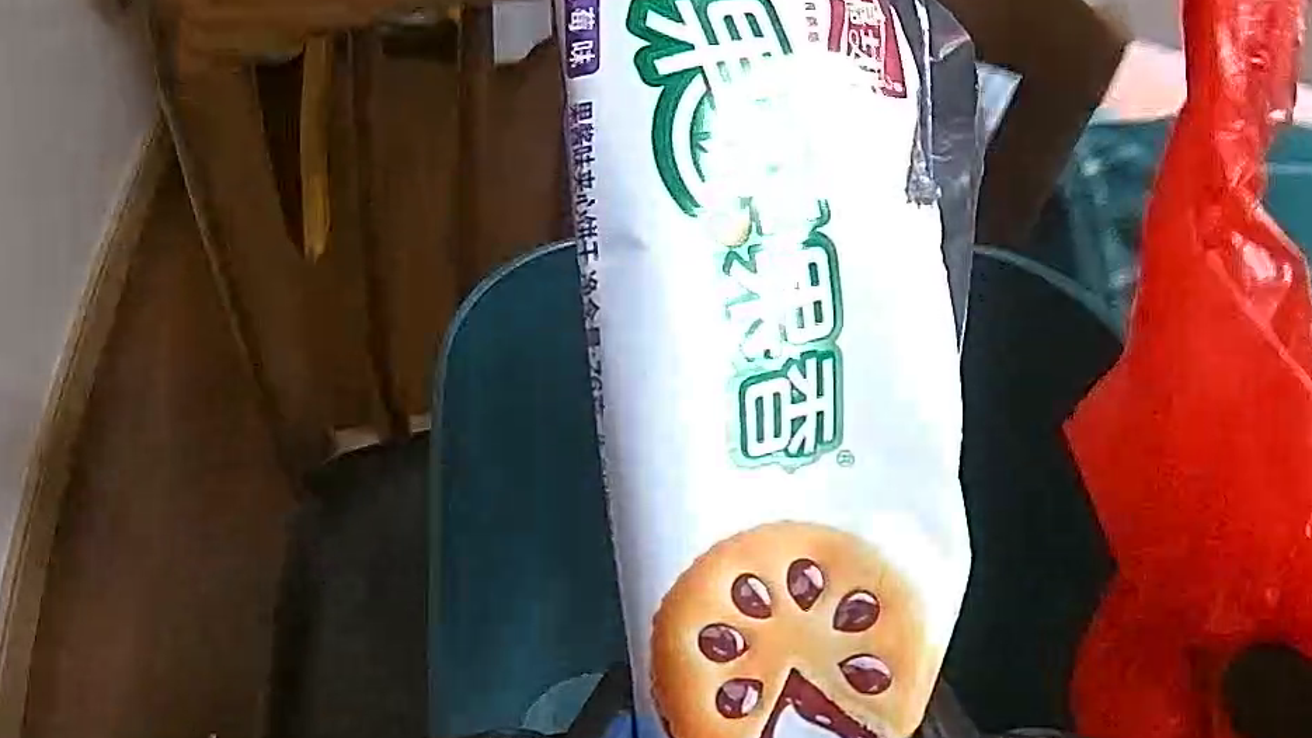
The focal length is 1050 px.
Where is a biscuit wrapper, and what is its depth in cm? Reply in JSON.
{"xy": [748, 68], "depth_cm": 10.5}
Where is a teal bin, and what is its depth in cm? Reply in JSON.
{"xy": [1029, 606], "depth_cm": 39.4}
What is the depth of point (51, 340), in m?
0.900
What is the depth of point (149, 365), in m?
1.062
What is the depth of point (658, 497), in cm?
11.6
